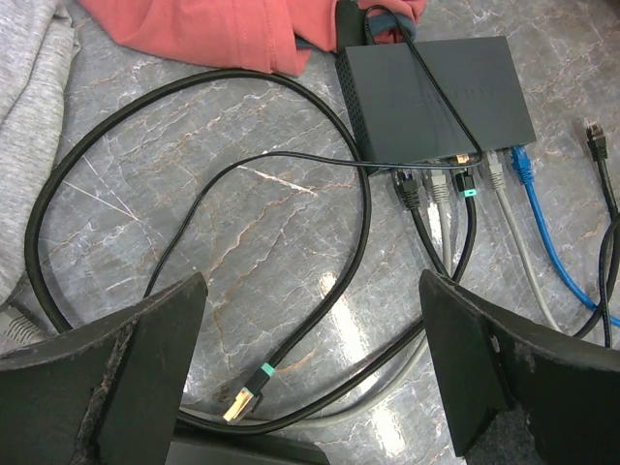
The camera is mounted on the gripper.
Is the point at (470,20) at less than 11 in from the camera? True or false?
false
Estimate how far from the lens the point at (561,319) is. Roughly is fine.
13 in
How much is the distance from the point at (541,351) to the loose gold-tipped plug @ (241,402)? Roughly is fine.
8 in
